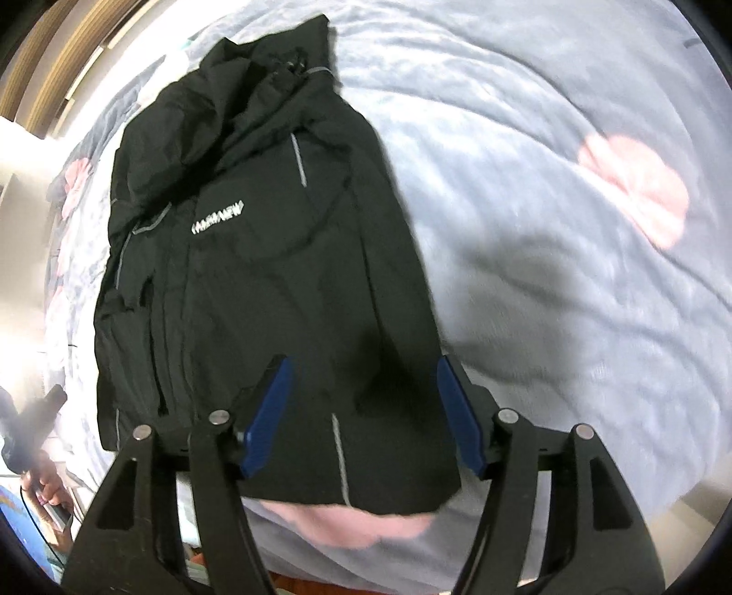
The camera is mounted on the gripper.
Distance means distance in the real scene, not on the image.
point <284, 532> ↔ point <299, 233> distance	0.28 m
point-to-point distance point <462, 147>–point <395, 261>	0.12 m
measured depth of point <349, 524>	0.18 m
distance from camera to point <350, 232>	0.20 m
